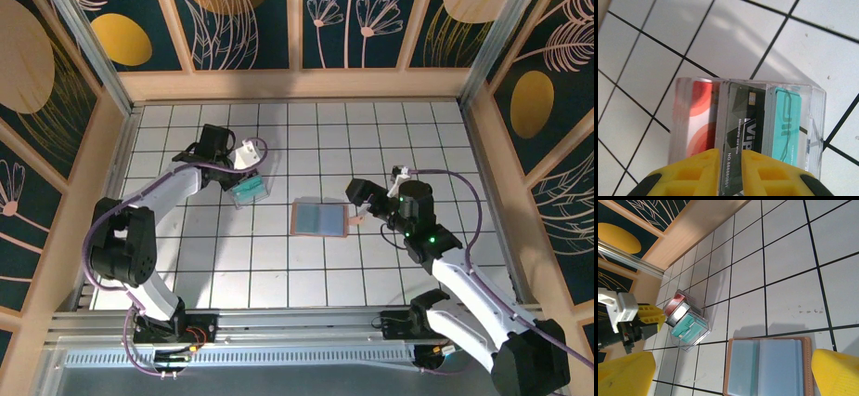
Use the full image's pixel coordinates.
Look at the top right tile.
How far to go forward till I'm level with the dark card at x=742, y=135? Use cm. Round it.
Approximately 4 centimeters
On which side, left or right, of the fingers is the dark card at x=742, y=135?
Right
